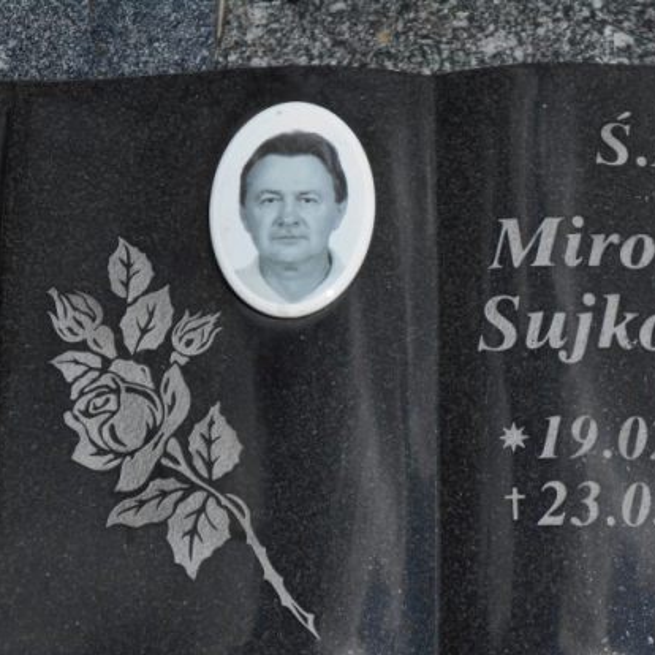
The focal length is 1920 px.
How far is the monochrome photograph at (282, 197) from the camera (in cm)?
117.0
